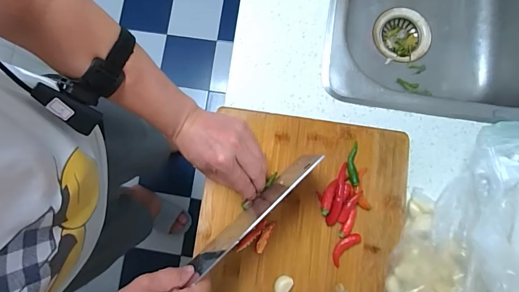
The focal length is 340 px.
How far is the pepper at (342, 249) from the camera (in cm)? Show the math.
Edge pixels: (359, 233), (333, 263)
True size ~ 4.9 cm
Apparent size = sqrt((359 - 333)**2 + (263 - 233)**2) = 40 px
Distance from the camera = focal length * true size / apparent size = 340 * 4.9 / 40 = 41.7 cm
